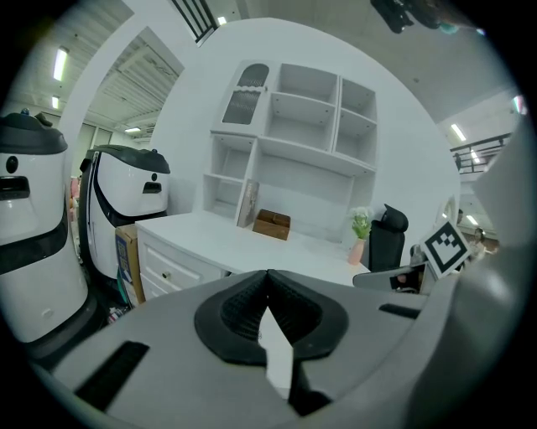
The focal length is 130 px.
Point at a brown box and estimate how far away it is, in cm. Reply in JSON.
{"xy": [273, 224], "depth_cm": 65.8}
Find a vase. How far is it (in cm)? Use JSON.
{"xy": [358, 245], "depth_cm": 51.4}
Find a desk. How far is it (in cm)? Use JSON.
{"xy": [226, 244], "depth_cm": 44.1}
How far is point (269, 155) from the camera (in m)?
0.850
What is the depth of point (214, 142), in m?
0.671
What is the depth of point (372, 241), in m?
0.671
